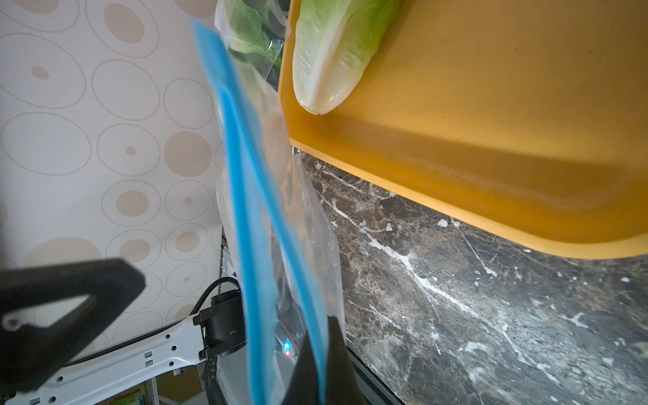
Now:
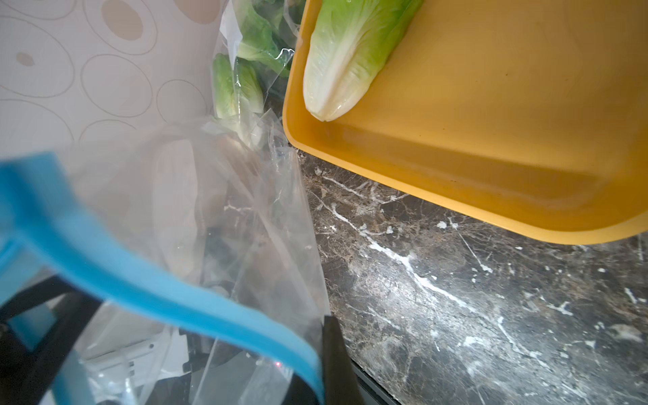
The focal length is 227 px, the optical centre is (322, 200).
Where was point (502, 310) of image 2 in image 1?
[507, 317]
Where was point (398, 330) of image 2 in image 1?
[399, 329]
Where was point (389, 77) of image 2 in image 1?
[385, 61]
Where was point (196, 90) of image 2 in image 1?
[201, 87]
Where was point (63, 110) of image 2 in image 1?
[79, 119]
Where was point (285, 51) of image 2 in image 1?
[274, 42]
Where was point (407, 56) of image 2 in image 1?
[404, 36]
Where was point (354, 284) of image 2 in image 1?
[355, 281]
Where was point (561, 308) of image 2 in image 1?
[574, 319]
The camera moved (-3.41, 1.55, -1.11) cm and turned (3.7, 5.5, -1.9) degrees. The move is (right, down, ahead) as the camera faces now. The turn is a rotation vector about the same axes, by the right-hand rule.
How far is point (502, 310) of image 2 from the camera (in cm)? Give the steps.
In image 1: (507, 317)
Lens distortion: small, but non-square pixels can throw off triangulation
Estimated depth ≈ 22.2 cm
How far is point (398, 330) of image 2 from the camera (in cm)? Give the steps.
In image 1: (399, 329)
Lens distortion: small, but non-square pixels can throw off triangulation
Estimated depth ≈ 29.0 cm
